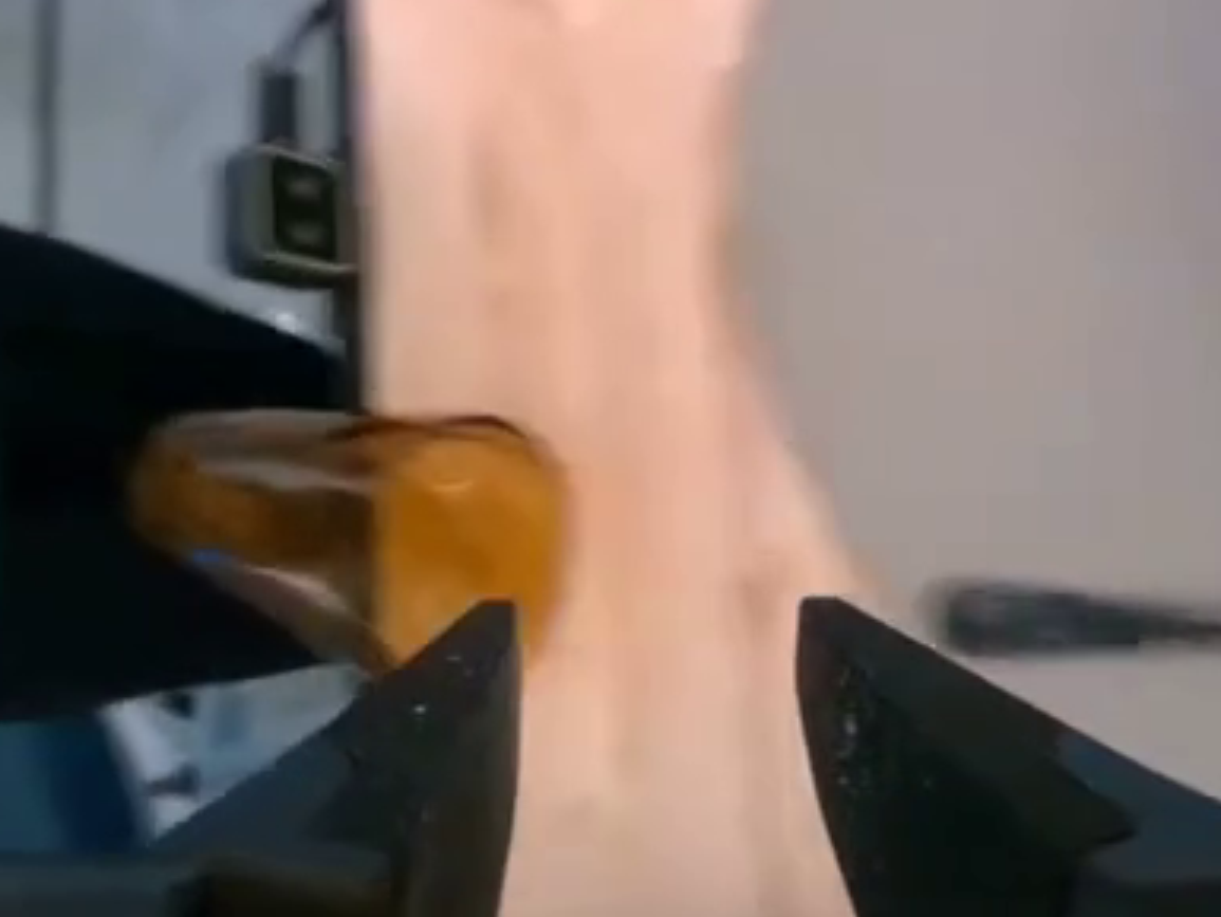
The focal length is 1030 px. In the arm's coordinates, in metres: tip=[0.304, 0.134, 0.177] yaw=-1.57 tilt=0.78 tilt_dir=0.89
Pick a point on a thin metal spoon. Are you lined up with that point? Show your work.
Thin metal spoon: pixel (1006, 617)
Going straight down, the gripper lands at: (1063, 595)
Offset right in the image ≈ -0.013 m
Offset up in the image ≈ -0.006 m
Image right, in the arm's axes = (cos(yaw), sin(yaw)) = (cos(-1.57), sin(-1.57)) = (0.001, -1.000)
Image up, in the arm's axes = (-sin(yaw), cos(yaw)) = (1.000, 0.001)
Move = offset right × image right + offset up × image up = -0.013 × (0.001, -1.000) + (-0.006) × (1.000, 0.001) = (-0.006, 0.013) m
Goal = tip + move = (0.304, 0.134) + (-0.006, 0.013) = (0.298, 0.147) m
Distance to move = √((-0.006)² + 0.013²) = 0.014 m
Lined up (within 0.02 m)? 0.014 < 0.02, so yes
